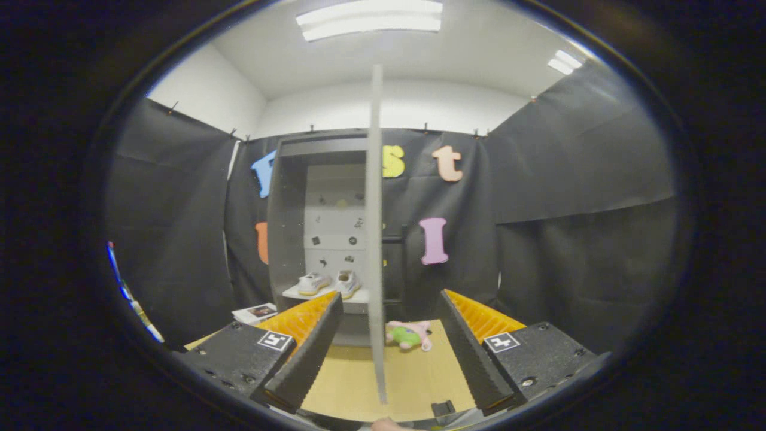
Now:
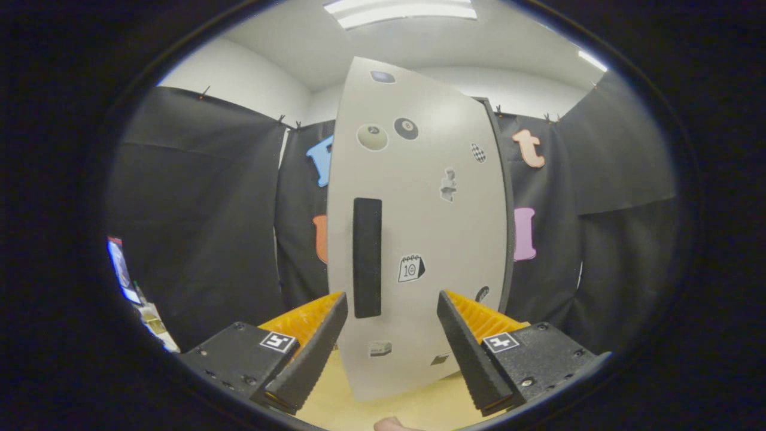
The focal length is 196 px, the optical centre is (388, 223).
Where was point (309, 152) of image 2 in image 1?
[253, 165]
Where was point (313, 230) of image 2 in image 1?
[256, 235]
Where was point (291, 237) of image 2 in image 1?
[238, 242]
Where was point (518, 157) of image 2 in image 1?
[434, 172]
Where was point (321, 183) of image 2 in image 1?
[262, 194]
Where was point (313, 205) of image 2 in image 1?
[256, 213]
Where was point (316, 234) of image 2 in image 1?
[258, 238]
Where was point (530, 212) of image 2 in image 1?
[441, 221]
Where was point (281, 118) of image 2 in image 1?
[233, 132]
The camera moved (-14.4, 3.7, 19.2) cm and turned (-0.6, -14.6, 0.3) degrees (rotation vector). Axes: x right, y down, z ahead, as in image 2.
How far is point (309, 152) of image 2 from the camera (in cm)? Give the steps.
Match in image 1: (253, 165)
Lens distortion: too large to triangulate
Depth: about 108.4 cm
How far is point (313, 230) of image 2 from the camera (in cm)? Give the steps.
Match in image 1: (256, 235)
Lens distortion: too large to triangulate
Depth: about 98.8 cm
